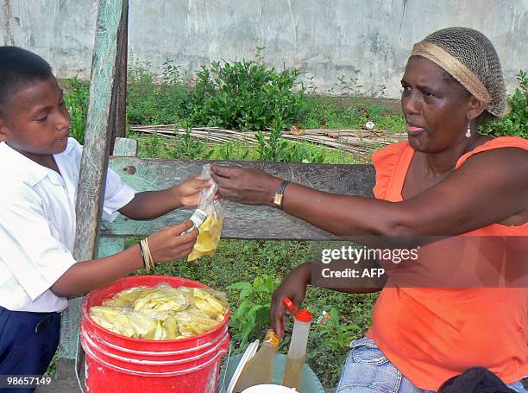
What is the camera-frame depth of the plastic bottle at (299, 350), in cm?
224.8
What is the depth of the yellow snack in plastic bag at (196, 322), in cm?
189.8
